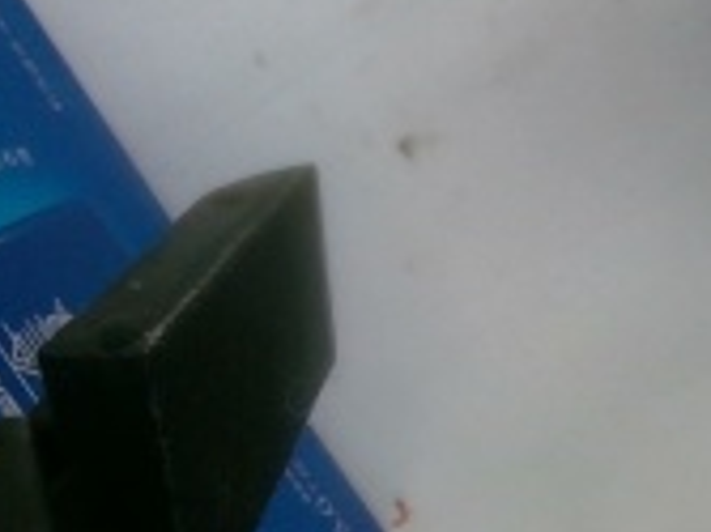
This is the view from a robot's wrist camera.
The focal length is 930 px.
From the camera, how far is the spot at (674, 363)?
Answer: It's roughly 32.3cm from the lens.
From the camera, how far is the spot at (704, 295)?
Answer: It's roughly 31.5cm from the lens.
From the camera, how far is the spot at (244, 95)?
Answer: It's roughly 33.2cm from the lens.
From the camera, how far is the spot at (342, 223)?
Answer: It's roughly 33.5cm from the lens.
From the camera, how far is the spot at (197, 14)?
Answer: It's roughly 32.9cm from the lens.
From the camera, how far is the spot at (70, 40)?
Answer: It's roughly 34.0cm from the lens.
